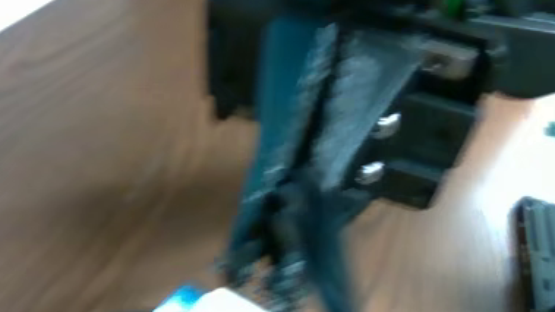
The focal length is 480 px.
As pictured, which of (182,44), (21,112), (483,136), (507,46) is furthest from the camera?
(182,44)

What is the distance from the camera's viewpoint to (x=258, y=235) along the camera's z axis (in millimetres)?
125

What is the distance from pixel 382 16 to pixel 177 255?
36.0 cm

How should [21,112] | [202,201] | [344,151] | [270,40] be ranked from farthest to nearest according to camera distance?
[21,112] → [202,201] → [270,40] → [344,151]

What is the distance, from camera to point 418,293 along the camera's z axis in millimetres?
465

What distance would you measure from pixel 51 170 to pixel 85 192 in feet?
0.161

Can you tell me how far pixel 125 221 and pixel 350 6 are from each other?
0.386 meters

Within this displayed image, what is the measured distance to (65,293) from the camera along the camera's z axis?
1.362 ft

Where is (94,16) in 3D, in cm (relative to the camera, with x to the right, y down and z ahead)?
(-28.0, -21.2, 77.3)

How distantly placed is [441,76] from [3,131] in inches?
20.97

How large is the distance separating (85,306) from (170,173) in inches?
7.04

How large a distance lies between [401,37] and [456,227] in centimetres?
44.3

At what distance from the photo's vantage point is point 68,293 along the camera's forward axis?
416 mm

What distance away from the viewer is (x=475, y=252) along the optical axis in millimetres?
518

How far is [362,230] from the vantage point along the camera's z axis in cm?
51.9

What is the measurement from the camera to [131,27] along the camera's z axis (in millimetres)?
768

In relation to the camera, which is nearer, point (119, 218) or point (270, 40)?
point (270, 40)

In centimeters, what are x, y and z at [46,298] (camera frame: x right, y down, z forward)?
(-19.7, 12.2, 40.9)

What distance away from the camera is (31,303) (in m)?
0.404

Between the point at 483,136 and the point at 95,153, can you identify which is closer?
the point at 95,153

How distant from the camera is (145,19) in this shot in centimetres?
79.2

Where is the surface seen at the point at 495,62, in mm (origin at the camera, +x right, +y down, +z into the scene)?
(73, -31, 157)

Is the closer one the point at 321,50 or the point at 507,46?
the point at 321,50
